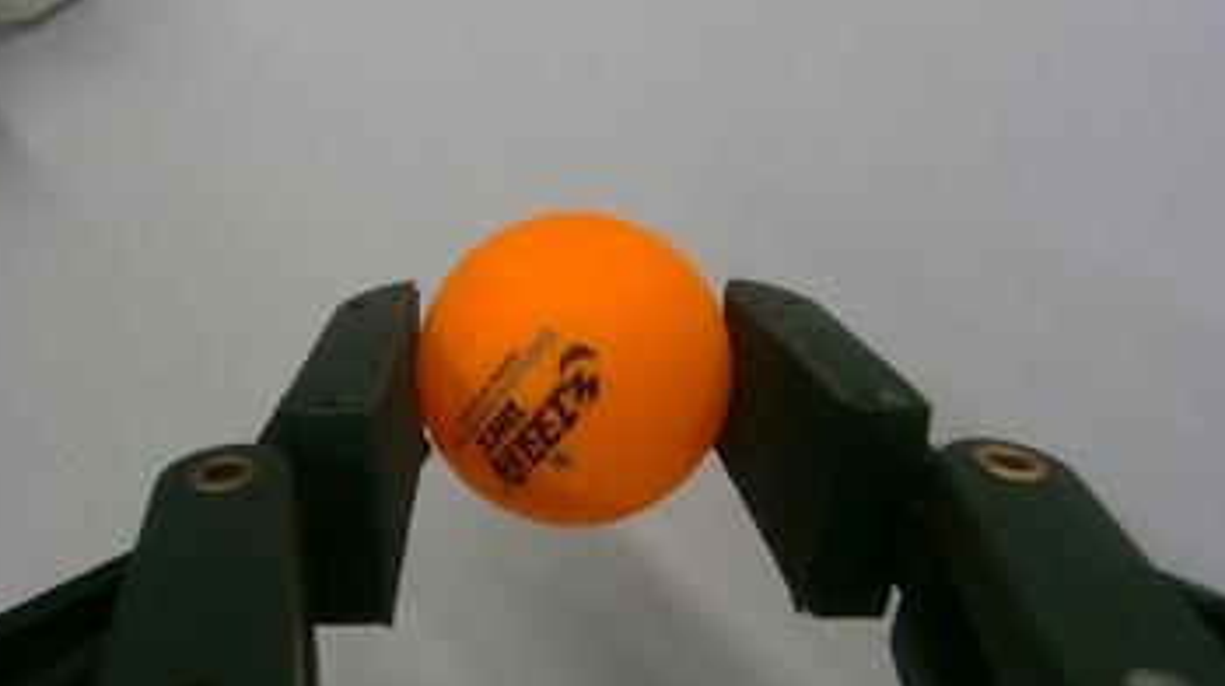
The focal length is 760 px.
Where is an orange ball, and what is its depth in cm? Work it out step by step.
Location: (572, 362)
Edge pixels: (418, 369), (729, 369)
Apparent span = 729 - 418 = 311 px
Actual span ≈ 3.9 cm
Depth = focal length · actual span / apparent span = 760 · 3.9 / 311 = 9.5 cm
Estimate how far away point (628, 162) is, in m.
0.211
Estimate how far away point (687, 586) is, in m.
0.146
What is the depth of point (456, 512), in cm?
16.4
